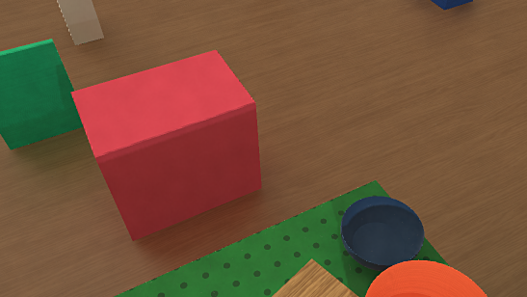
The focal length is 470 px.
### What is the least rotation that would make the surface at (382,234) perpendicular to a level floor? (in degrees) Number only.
90

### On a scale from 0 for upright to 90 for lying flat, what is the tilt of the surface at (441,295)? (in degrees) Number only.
10

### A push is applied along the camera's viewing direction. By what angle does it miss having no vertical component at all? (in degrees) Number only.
46

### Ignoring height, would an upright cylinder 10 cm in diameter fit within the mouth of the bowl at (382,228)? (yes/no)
yes

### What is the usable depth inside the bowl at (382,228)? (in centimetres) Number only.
6

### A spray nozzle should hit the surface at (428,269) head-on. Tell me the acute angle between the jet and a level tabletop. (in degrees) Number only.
6

